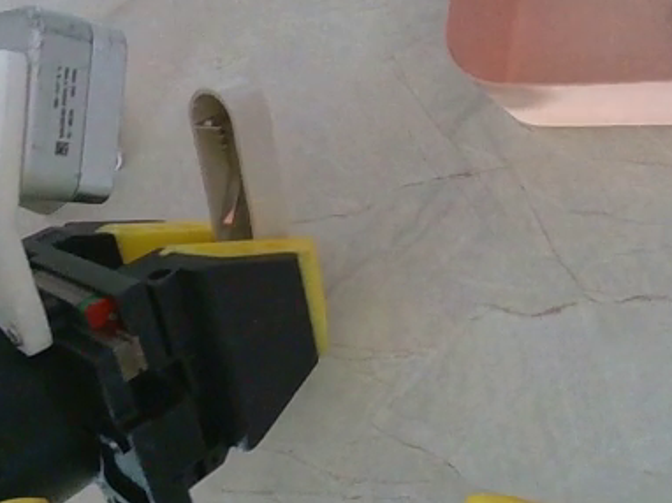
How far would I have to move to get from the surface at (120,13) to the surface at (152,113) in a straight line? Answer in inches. ~2.7 in
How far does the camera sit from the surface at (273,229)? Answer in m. ~0.228 m
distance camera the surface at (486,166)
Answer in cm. ~23.9 cm
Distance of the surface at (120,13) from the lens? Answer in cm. ~34.7 cm
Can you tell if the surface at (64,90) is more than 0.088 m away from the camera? yes
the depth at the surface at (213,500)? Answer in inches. ~10.0 in
